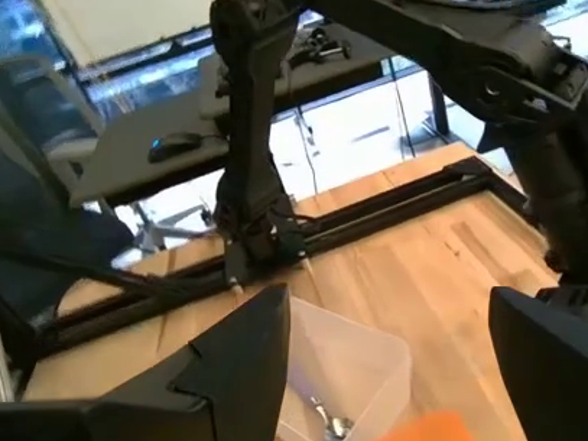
Question: Work out how far point [231, 44] is from point [460, 291]. Use cm. No need to be exact. Write numbers in words.
Answer: thirty-eight centimetres

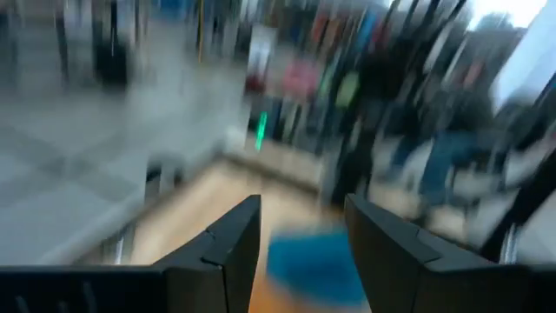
Question: Work out how far point [148, 97] is from point [92, 90]. Use cm. No need to be exact. Write numbers in words.
Answer: fifty-nine centimetres

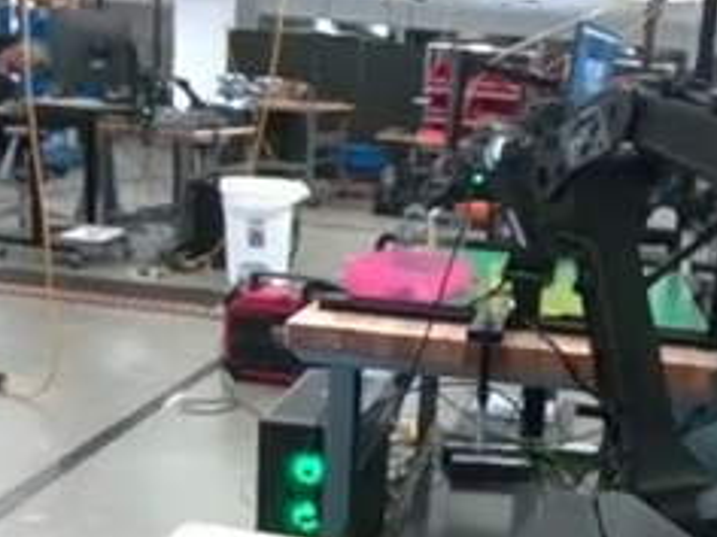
Question: Work out how far point [369, 98] is from point [344, 292]. Use cm. No need to be exact. Write numbers in words.
Answer: three hundred sixty-six centimetres

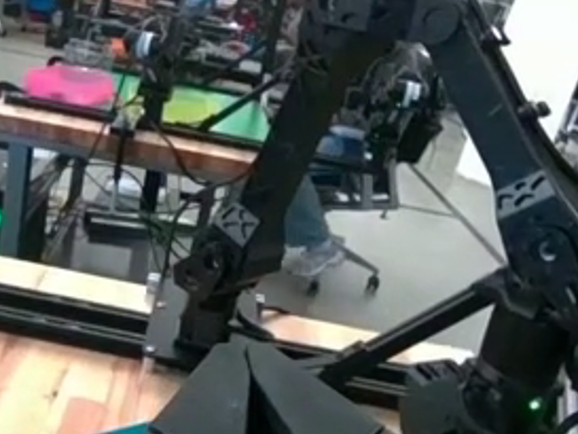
Question: Work out how far point [39, 392] is from point [155, 403]. Use cm. No need to be exact. Write numbers in words.
Answer: eleven centimetres

